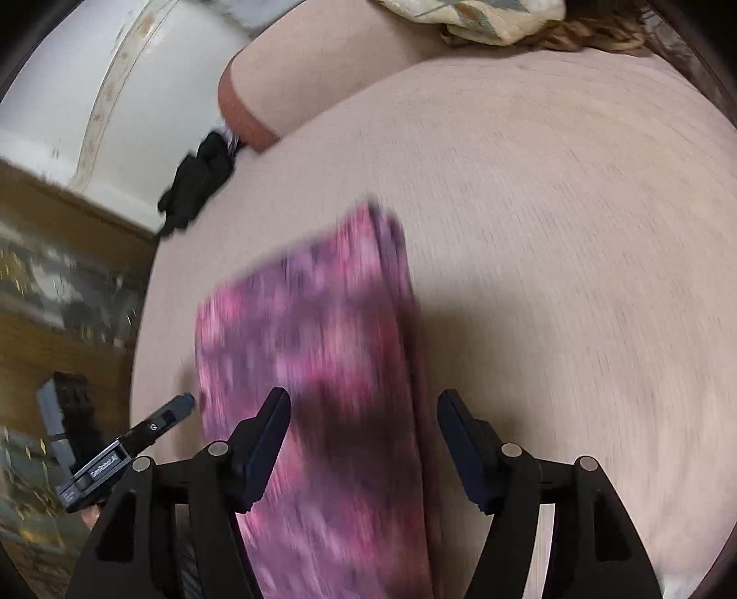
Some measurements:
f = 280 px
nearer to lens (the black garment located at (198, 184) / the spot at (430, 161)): The spot at (430, 161)
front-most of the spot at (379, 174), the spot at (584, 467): The spot at (584, 467)
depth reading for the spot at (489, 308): 14 cm
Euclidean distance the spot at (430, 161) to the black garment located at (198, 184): 52 cm
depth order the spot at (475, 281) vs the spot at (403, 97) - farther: The spot at (403, 97)
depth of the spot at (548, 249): 13 cm
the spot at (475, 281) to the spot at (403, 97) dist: 27 cm
